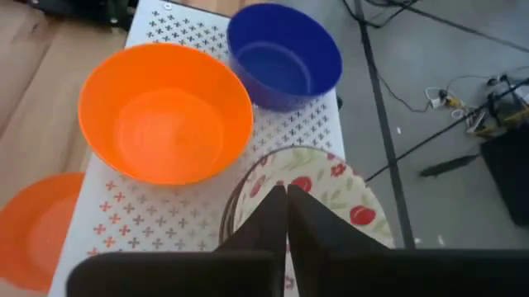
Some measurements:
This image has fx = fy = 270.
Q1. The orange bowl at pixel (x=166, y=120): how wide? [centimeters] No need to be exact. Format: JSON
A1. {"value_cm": 12}

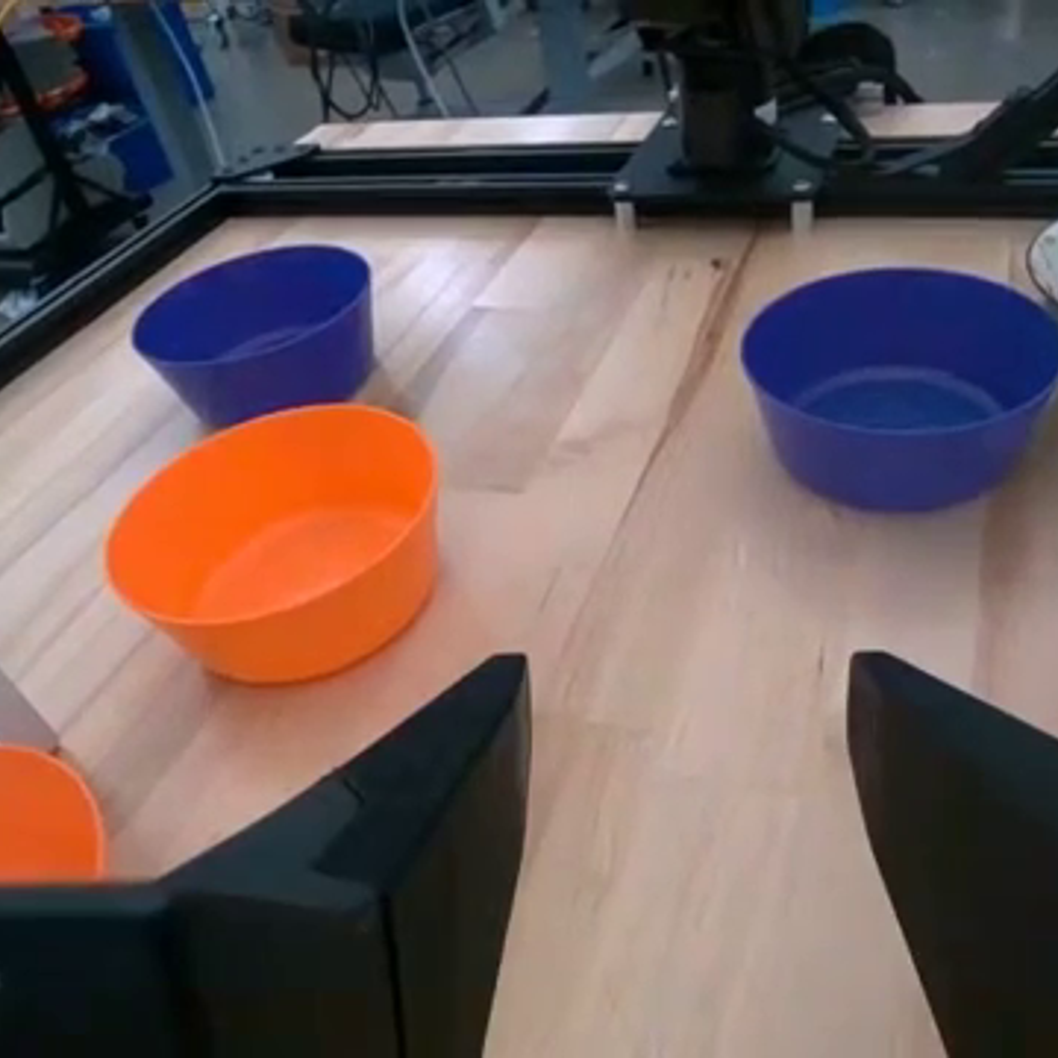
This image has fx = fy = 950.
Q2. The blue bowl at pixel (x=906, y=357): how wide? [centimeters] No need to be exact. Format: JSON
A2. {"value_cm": 12}

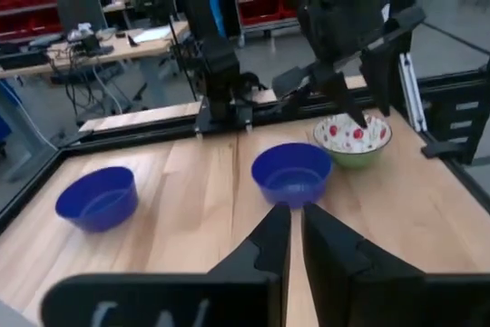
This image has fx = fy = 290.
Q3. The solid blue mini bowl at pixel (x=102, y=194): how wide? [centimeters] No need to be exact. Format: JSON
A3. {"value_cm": 11}

